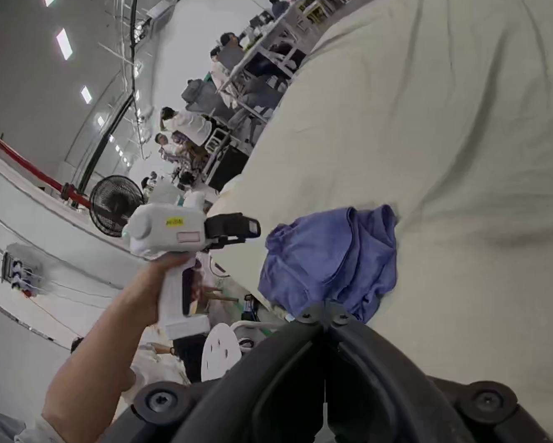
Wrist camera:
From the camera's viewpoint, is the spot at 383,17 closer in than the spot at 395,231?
no
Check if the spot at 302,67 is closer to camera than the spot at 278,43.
yes
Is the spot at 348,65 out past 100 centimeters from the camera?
no
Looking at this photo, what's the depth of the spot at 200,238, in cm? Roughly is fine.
around 38 centimeters
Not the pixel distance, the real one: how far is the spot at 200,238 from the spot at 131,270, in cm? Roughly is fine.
around 190 centimeters
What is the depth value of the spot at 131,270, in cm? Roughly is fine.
around 183 centimeters
